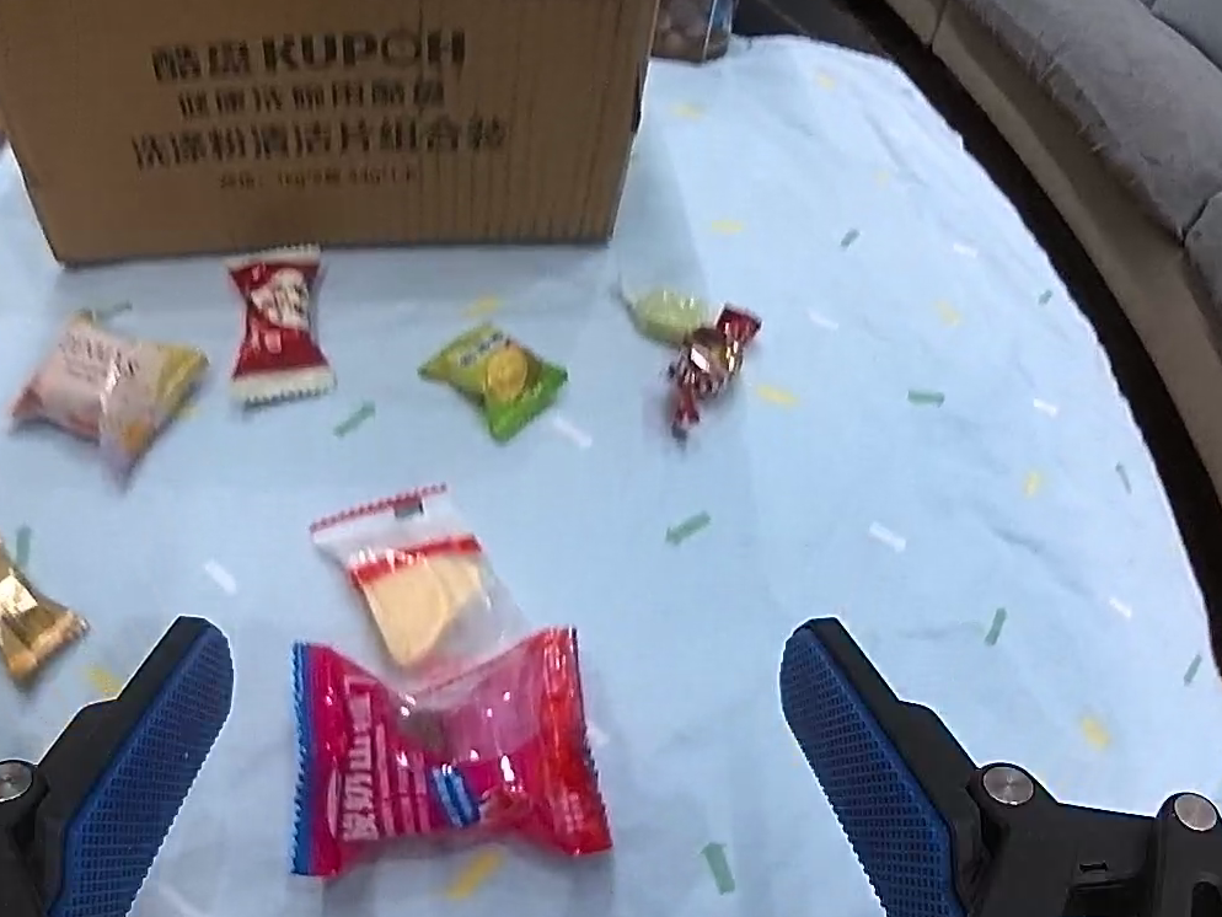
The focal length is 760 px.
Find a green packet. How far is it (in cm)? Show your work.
Location: (484, 363)
Edges: (453, 339), (540, 414)
Apparent size = sqrt((540 - 453)**2 + (414 - 339)**2) = 115 px
Real size ~ 3.9 cm
Distance = focal length * real size / apparent size = 760 * 3.9 / 115 = 25.8 cm
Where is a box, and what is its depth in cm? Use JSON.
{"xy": [355, 23], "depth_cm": 21.0}
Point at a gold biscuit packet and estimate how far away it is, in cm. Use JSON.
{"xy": [27, 628], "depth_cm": 18.2}
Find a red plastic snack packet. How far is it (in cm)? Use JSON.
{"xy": [492, 751], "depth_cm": 15.7}
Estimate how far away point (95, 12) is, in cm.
19.1
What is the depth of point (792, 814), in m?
0.170
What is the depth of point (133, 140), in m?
0.233
